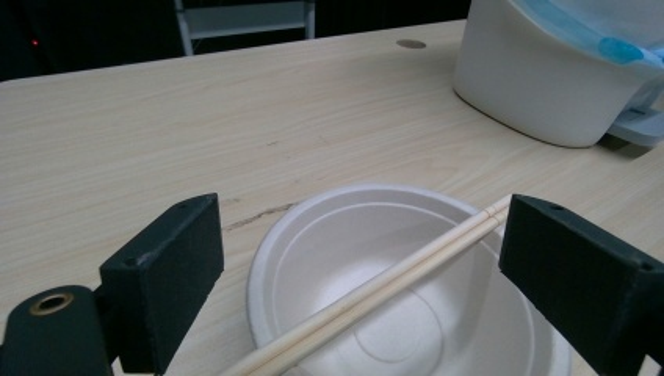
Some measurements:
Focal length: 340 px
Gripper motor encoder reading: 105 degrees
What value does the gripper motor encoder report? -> The gripper motor encoder reports 105 degrees.
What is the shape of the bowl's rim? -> Round
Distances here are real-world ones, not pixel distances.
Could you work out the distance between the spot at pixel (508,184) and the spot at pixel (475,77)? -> About 14.7 cm apart.
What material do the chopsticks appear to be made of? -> The chopsticks appear to be made of wood or bamboo.
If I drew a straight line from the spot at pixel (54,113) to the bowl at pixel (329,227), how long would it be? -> 32.4 cm
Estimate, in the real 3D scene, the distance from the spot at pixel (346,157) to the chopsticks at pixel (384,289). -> Just about 17.4 cm.
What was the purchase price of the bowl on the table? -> The purchase price of the bowl cannot be determined from the photo.
